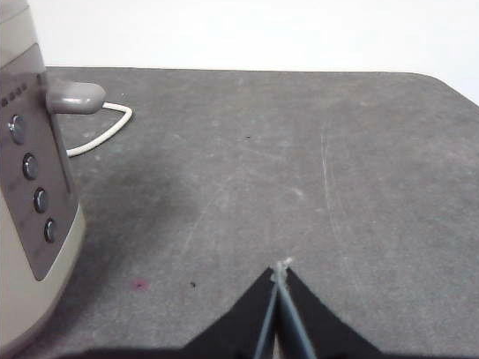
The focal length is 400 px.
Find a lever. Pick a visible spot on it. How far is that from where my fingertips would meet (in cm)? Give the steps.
Where the fingertips would meet: pixel (284, 274), depth ≈ 13.4 cm
Lever: pixel (76, 97), depth ≈ 22.4 cm
Ahead = object depth − fingertip depth = 22.4 − 13.4 = 9.0 cm
Right of the fingertips ≈ -11.6 cm
Down from the fingertips ≈ -8.2 cm
Distance = √(ahead² + right² + down²) = √(9.0² + (-11.6)² + (-8.2)²) = 16.8 cm
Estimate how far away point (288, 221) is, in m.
0.36
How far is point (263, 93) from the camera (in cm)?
63.9
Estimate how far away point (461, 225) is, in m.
0.37
